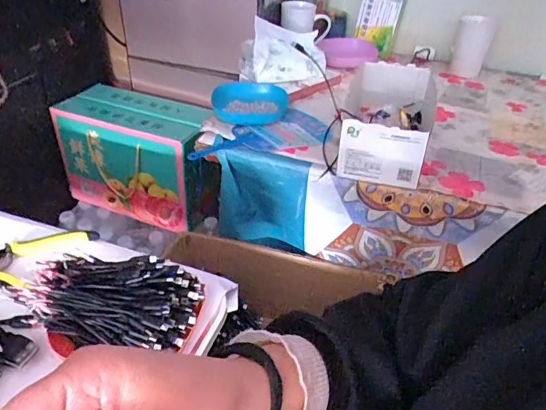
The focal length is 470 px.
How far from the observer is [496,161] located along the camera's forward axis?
76.1 cm

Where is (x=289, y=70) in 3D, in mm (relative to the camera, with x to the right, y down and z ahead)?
(31, -256, 889)

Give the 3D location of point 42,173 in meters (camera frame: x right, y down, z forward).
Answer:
(-0.517, -0.070, 1.044)

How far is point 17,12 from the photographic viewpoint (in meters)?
0.863

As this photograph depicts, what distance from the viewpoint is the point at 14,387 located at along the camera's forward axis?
42.7 centimetres

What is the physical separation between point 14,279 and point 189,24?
648 millimetres

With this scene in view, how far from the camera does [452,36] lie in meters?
1.065

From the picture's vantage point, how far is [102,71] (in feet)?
3.661

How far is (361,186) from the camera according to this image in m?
0.707

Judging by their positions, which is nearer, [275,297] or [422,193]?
[422,193]

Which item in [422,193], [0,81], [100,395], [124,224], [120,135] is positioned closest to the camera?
[100,395]

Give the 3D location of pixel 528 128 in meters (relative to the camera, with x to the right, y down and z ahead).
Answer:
(0.467, -0.140, 0.852)

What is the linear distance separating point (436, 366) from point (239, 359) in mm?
129

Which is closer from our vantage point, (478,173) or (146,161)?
(478,173)

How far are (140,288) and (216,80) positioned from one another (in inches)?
25.47

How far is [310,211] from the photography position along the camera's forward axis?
2.543 feet

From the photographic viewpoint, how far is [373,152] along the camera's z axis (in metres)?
0.670

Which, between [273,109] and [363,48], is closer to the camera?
[273,109]

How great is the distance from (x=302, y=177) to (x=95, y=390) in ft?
1.851

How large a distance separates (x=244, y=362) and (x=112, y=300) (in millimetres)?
223

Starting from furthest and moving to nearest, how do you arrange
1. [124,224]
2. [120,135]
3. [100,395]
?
1. [124,224]
2. [120,135]
3. [100,395]

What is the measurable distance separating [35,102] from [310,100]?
0.569 m

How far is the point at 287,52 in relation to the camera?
0.896 meters
